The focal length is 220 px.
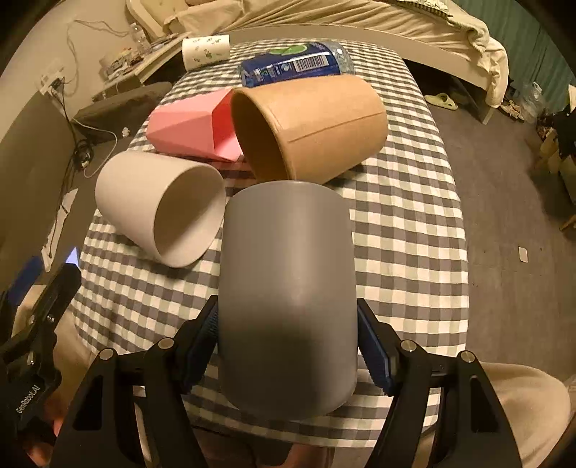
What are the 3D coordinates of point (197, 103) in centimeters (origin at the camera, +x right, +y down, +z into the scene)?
(-7.3, -11.2, 14.4)

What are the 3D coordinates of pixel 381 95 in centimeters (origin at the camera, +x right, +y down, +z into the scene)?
(11.5, -18.0, 21.1)

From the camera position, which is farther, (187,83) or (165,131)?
(187,83)

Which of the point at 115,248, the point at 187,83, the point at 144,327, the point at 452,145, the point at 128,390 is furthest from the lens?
the point at 452,145

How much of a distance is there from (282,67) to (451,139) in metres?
1.11

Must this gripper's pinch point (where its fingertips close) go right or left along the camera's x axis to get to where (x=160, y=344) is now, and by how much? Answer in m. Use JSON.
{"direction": "left", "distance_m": 0.052}

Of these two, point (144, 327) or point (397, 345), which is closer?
point (397, 345)

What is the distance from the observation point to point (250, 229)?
91 mm

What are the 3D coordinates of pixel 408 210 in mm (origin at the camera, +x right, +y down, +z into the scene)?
(95, -25, 156)

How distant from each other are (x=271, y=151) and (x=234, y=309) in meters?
0.13

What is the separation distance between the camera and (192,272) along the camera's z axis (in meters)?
0.16

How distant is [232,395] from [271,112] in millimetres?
131

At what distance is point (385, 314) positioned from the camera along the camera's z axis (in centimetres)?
13.2

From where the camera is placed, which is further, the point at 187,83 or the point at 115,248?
the point at 187,83

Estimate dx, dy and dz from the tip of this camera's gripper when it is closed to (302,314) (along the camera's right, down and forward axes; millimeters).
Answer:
(4, -10, -51)

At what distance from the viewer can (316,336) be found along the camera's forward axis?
0.255 feet

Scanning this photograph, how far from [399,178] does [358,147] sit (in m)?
0.06

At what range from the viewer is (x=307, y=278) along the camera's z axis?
0.272ft

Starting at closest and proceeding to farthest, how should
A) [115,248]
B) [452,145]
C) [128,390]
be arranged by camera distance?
[128,390], [115,248], [452,145]

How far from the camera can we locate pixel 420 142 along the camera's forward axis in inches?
7.05

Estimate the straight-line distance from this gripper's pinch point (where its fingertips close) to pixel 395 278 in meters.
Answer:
0.07

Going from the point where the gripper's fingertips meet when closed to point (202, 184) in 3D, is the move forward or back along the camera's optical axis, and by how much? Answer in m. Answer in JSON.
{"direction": "forward", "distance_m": 0.019}

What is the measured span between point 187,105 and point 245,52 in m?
0.27

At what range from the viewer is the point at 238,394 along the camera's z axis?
0.08 meters

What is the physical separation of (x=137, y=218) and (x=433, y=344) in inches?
8.16

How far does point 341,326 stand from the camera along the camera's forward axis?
0.08 meters

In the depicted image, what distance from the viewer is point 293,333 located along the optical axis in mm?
77
